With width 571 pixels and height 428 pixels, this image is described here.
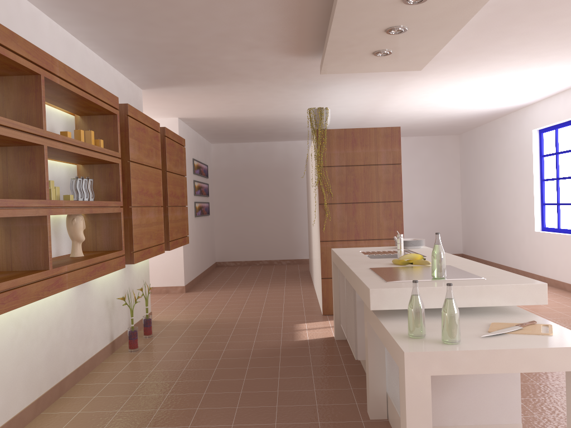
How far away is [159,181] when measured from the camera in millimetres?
4500

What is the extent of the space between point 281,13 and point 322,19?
320 mm

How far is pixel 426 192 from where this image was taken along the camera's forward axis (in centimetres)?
999

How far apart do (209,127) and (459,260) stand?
5.53 metres

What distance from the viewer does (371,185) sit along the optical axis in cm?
530

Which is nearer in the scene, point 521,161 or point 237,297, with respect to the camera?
point 237,297

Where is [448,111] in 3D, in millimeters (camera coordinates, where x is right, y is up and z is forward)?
(2381, 1507, 7244)

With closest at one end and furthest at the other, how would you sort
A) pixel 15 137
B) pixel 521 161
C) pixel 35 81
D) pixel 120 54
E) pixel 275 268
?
pixel 15 137, pixel 35 81, pixel 120 54, pixel 521 161, pixel 275 268

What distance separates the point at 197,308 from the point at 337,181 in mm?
2288

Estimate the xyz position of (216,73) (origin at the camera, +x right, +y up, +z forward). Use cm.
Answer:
(-67, 136, 479)

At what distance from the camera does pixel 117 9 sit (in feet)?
10.4

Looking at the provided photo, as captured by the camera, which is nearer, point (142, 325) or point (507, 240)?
point (142, 325)

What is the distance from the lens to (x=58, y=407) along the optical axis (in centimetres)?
305

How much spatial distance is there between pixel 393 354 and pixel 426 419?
0.90ft

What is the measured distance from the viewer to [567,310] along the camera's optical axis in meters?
5.18

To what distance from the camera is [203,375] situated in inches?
139

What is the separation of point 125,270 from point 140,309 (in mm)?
598

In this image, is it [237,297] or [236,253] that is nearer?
[237,297]

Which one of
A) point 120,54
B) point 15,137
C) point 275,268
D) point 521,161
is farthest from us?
point 275,268

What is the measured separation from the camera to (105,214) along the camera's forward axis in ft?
11.3

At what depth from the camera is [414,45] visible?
368 centimetres

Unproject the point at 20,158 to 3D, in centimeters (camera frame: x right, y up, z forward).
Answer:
(-129, 27, 240)

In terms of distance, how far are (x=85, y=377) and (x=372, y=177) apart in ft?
10.9
